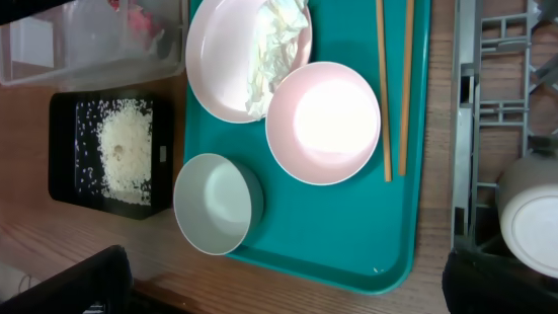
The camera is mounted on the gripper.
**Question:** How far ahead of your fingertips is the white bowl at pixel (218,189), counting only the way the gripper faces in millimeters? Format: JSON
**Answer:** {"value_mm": 300}

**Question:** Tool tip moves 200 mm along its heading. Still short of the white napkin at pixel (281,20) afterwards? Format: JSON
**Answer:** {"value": true}

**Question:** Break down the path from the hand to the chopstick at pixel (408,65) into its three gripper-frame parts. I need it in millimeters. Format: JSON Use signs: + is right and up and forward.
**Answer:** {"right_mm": 118, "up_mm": 9, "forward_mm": 251}

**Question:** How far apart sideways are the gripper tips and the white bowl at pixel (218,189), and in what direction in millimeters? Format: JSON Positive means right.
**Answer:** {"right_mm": -92}

